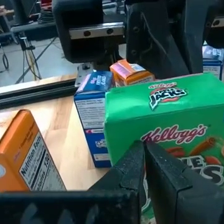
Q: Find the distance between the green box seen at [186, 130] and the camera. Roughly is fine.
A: 0.10 metres
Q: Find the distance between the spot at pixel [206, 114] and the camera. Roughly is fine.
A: 0.10 metres
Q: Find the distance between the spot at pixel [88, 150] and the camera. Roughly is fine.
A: 0.34 metres
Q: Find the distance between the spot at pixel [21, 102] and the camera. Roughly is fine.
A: 0.55 metres
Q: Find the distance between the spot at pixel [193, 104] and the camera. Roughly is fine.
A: 0.10 metres
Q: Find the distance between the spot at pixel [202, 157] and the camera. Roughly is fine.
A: 0.11 metres
